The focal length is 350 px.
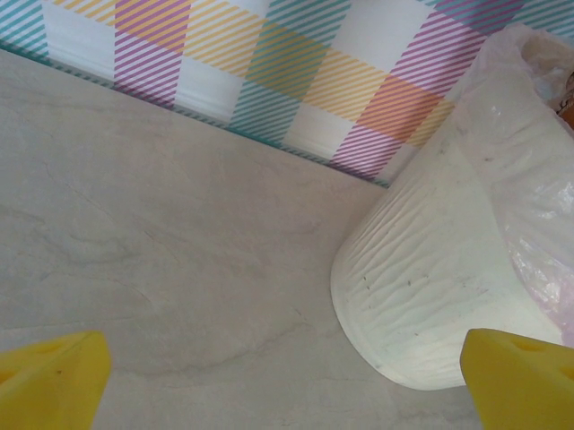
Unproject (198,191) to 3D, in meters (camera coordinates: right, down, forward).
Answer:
(-0.106, -0.032, 0.449)

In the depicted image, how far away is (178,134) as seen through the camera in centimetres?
49.1

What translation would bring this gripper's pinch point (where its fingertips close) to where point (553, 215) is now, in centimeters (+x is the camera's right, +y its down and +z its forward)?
(15.3, -3.6, 10.4)

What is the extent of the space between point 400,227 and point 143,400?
0.272m

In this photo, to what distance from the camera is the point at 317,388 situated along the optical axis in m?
0.363

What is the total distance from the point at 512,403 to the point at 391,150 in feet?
1.721

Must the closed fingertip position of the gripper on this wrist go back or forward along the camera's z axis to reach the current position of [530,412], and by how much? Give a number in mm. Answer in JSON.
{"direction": "back", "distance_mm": 23}

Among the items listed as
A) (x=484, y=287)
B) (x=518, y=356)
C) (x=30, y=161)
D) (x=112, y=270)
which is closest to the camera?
(x=518, y=356)

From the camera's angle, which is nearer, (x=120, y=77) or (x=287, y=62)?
(x=287, y=62)

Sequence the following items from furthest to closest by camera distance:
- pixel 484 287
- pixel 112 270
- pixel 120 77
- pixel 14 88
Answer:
1. pixel 120 77
2. pixel 14 88
3. pixel 112 270
4. pixel 484 287

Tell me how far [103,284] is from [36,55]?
0.363m

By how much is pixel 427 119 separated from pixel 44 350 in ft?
1.767

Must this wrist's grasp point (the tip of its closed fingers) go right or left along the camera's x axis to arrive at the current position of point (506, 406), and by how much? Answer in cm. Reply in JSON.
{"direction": "right", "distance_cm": 4.9}

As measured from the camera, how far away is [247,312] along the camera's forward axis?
38.2 centimetres

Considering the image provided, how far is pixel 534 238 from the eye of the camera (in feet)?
0.683

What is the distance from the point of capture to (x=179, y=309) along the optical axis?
357 millimetres

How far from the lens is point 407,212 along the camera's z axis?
0.311 metres

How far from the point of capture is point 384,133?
538 millimetres

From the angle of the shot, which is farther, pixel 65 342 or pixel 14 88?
pixel 14 88

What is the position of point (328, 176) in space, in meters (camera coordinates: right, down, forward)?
(0.074, -0.064, 0.559)

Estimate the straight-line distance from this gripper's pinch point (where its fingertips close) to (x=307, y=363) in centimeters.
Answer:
30.8

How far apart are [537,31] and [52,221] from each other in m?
0.480

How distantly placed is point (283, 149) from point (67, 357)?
522mm

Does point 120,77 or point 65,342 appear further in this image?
point 120,77

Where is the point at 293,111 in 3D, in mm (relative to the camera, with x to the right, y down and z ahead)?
(18, -155, 521)

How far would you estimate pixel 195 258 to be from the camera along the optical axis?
395 mm

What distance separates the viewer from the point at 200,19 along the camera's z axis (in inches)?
16.92
